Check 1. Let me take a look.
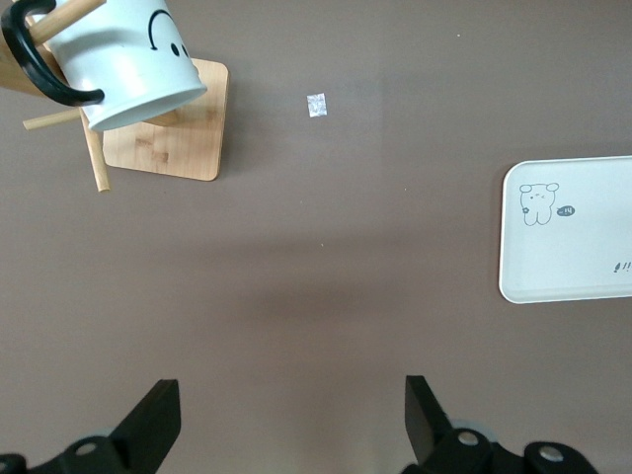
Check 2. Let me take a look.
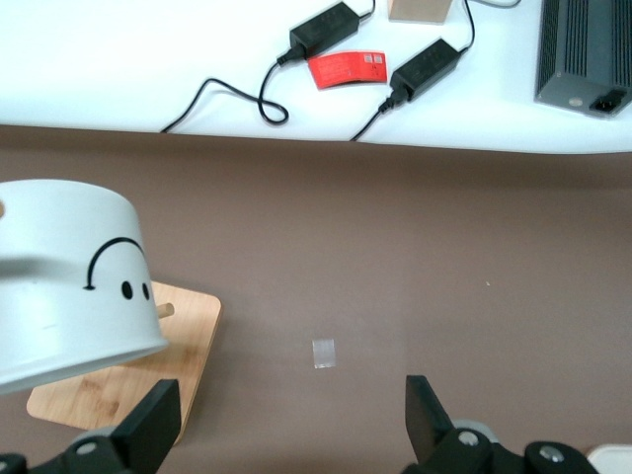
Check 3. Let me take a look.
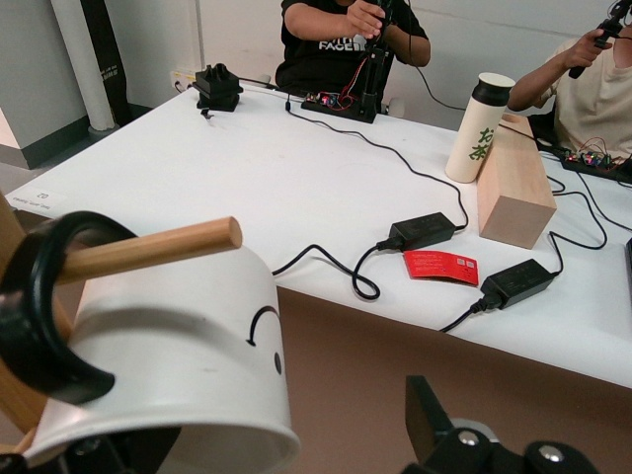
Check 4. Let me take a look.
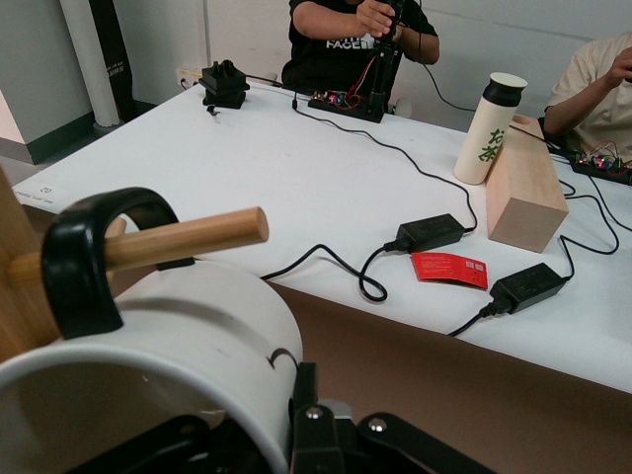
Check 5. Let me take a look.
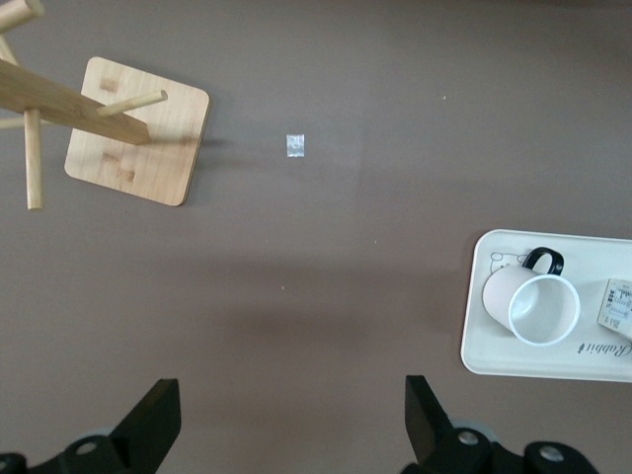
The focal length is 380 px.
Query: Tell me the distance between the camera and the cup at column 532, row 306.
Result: around 22.6 inches
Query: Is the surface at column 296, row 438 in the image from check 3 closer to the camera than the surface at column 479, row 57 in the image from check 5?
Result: yep
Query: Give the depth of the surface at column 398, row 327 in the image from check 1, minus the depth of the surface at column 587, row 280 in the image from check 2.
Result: 5.3 inches
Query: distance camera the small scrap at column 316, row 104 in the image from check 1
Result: around 21.1 inches
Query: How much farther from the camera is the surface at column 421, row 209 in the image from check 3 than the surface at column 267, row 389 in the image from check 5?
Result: 6.3 inches
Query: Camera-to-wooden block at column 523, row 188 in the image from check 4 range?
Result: around 25.3 inches
